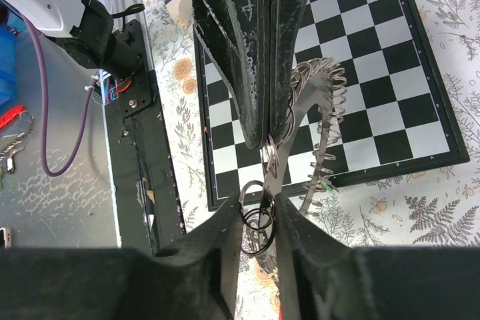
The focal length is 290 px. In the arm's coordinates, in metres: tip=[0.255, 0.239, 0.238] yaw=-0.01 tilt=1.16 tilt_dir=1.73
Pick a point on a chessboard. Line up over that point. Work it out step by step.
Chessboard: at (399, 130)
Where the gripper would land: (328, 220)
Error right in the image ≈ 0.090 m
Error up in the image ≈ 0.098 m
Image right, in the arm's axes = (cos(yaw), sin(yaw)) = (cos(-0.01), sin(-0.01)) = (1.000, -0.010)
Image up, in the arm's axes = (-sin(yaw), cos(yaw)) = (0.010, 1.000)
Move = error right × image right + error up × image up = 0.090 × (1.000, -0.010) + 0.098 × (0.010, 1.000) = (0.091, 0.097) m
New position = tip + move = (0.255, 0.239) + (0.091, 0.097) = (0.346, 0.336) m
Distance to move = √(0.091² + 0.097²) = 0.133 m
Lined up before moving (within 0.02 m)? 0.133 ≥ 0.02, so no
